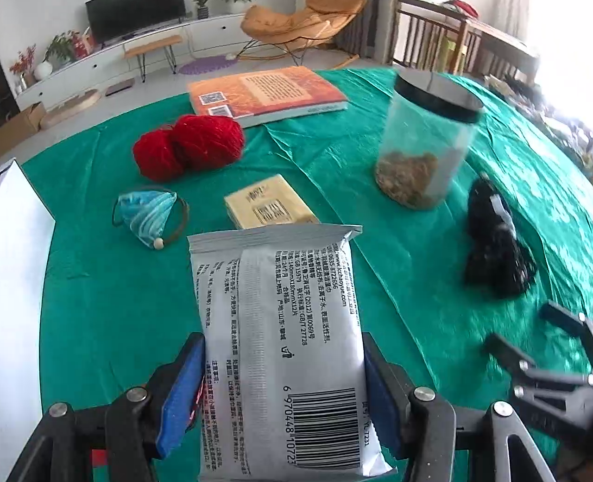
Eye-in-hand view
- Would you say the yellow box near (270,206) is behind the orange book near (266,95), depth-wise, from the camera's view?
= No.
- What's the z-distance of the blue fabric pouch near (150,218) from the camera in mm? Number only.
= 217
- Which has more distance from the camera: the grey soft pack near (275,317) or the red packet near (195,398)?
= grey soft pack
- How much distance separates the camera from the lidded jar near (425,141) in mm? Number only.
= 216
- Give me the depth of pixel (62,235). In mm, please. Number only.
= 235
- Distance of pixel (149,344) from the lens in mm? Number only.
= 176
